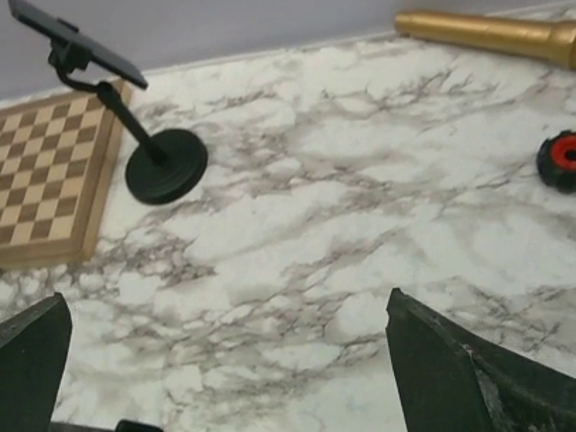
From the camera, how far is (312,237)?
587 millimetres

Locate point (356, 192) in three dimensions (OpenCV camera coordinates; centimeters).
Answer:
(7.2, -2.4, 60.0)

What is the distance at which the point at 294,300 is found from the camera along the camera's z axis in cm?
55.5

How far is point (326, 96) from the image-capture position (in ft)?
2.252

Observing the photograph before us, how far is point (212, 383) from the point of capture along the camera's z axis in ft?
1.751

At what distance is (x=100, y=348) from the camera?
594 millimetres

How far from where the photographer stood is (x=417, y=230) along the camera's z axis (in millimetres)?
556

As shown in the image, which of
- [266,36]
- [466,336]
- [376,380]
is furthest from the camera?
[266,36]

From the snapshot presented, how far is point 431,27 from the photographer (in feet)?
2.167

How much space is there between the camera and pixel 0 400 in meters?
0.104

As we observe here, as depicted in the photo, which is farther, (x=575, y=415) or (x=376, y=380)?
(x=376, y=380)

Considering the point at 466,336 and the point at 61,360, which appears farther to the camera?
the point at 61,360

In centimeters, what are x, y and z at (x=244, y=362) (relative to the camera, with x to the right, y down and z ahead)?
(-4.2, 14.3, 53.5)

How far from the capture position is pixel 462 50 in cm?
65.8

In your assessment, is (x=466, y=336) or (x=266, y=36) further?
(x=266, y=36)

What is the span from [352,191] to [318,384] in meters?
0.210

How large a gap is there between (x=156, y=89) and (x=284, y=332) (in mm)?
435

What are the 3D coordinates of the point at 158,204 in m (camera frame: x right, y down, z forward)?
(-0.160, -0.015, 0.677)

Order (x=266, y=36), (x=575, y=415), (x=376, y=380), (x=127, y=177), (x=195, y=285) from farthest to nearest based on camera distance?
(x=266, y=36) → (x=127, y=177) → (x=195, y=285) → (x=376, y=380) → (x=575, y=415)

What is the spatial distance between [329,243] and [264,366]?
0.142 m

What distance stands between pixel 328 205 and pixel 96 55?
279 millimetres

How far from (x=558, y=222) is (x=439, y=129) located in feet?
0.522

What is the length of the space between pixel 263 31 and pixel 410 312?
679mm
